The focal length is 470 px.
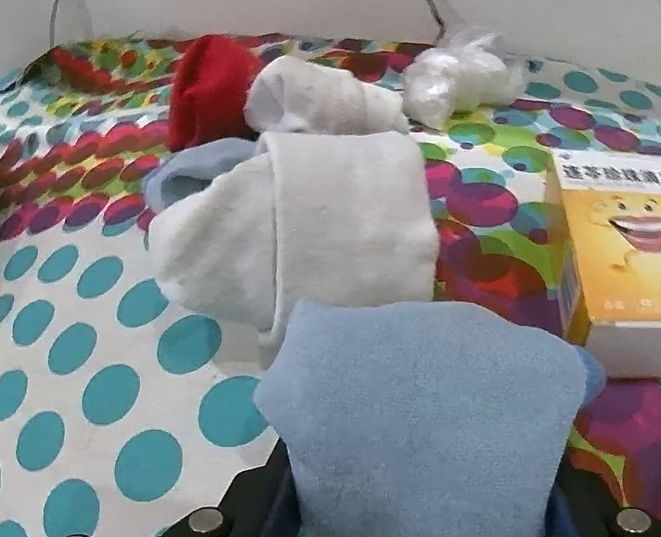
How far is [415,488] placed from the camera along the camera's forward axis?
0.085 m

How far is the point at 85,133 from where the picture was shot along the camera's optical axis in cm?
29.4

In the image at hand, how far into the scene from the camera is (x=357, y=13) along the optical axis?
321 mm

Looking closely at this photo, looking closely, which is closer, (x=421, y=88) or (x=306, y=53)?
(x=421, y=88)

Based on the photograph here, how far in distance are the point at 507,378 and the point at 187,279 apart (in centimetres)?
8.3

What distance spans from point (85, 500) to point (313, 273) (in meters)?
0.104

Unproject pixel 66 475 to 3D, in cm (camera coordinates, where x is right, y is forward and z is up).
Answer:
(-9.3, 13.0, -6.5)

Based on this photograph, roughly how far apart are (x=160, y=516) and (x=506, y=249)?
0.150 meters

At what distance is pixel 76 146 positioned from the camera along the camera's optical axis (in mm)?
293

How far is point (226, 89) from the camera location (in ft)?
0.677

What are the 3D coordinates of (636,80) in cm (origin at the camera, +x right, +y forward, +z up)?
(20.8, 26.3, 14.0)

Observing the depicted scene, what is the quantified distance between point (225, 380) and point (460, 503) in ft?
0.290

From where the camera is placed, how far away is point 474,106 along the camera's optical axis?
0.237 metres

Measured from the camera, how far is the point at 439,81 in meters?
0.220

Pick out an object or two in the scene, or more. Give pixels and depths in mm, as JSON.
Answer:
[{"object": "yellow medicine box", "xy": [641, 257], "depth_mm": 117}, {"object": "light blue sock", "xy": [427, 425], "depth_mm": 88}, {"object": "dotted tablecloth", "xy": [60, 402], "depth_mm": 151}, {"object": "red sock", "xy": [205, 93], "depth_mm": 202}, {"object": "white sock", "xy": [305, 227], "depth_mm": 122}, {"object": "crumpled plastic bag", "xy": [458, 78], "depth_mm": 220}]

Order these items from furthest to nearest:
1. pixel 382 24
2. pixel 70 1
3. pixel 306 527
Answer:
1. pixel 70 1
2. pixel 382 24
3. pixel 306 527

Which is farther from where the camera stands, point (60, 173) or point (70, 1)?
point (70, 1)

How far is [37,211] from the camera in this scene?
0.812 ft
